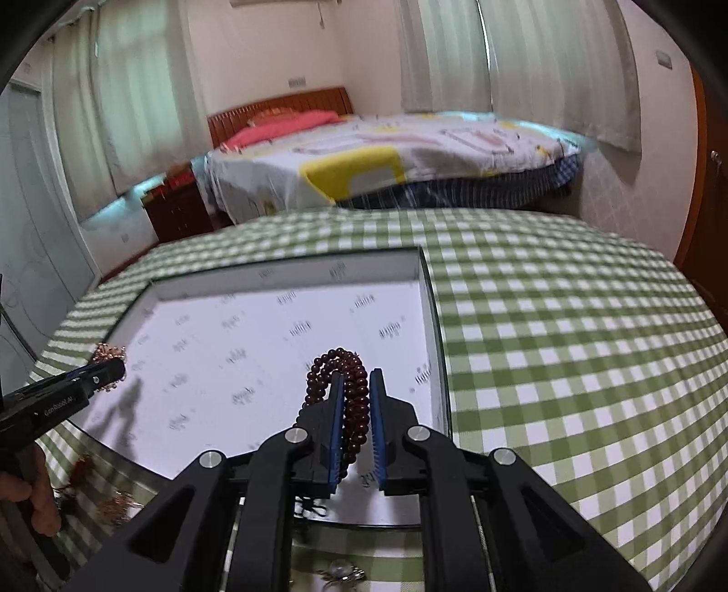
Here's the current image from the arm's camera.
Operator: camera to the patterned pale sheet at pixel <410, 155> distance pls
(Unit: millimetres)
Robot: 526 millimetres.
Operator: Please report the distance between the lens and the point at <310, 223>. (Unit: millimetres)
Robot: 402 millimetres.
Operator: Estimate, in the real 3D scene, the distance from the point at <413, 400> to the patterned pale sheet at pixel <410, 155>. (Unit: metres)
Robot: 0.54 metres.
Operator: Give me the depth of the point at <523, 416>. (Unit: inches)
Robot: 6 inches.
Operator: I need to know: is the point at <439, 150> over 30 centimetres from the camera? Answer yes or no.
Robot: Yes.
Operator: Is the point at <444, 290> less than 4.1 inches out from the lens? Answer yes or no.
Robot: No.
